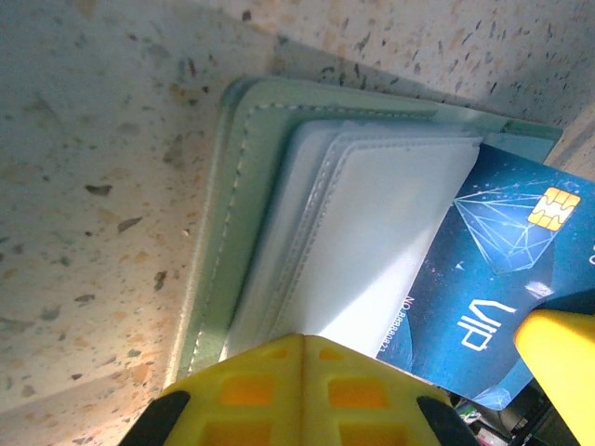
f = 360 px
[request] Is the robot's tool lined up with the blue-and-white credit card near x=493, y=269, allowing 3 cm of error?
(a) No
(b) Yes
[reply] (a) No
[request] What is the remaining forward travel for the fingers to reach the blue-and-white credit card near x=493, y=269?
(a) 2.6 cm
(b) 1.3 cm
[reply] (a) 2.6 cm
